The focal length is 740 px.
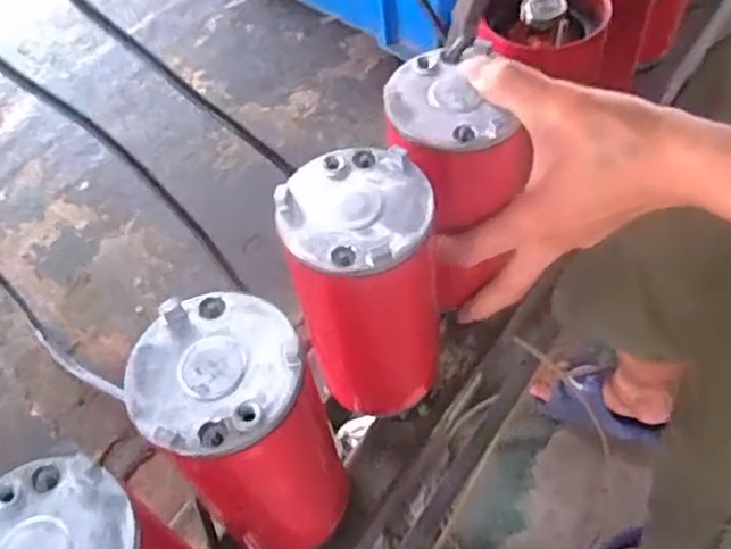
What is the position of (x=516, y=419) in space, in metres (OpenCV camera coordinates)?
(0.276, 0.265, 1.335)

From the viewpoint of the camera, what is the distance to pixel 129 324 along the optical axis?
526 mm

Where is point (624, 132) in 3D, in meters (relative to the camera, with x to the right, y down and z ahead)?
(0.129, -0.071, 0.369)

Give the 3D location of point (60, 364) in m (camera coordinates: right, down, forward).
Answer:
(-0.211, 0.062, 0.507)

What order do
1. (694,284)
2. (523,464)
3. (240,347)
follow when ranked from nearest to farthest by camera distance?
(240,347) < (694,284) < (523,464)

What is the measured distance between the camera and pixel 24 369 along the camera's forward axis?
0.507 m

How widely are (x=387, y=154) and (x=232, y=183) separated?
10.29 inches

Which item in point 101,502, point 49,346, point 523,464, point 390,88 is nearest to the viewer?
point 101,502

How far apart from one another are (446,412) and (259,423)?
21.1cm

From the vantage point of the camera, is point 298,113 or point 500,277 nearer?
point 500,277

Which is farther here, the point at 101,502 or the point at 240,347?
the point at 240,347

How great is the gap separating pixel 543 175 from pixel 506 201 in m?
0.039

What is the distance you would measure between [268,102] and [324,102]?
4.9 centimetres

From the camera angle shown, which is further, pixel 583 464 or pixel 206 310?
pixel 583 464

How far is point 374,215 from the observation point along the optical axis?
0.348m

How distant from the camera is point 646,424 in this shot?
1256 millimetres

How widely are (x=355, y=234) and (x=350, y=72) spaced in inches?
14.45

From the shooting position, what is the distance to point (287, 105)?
650mm

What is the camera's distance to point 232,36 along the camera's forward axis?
2.333ft

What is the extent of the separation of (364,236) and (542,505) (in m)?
1.067

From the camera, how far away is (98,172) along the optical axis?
0.610 m

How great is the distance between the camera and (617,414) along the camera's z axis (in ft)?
4.163

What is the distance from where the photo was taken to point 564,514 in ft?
4.116
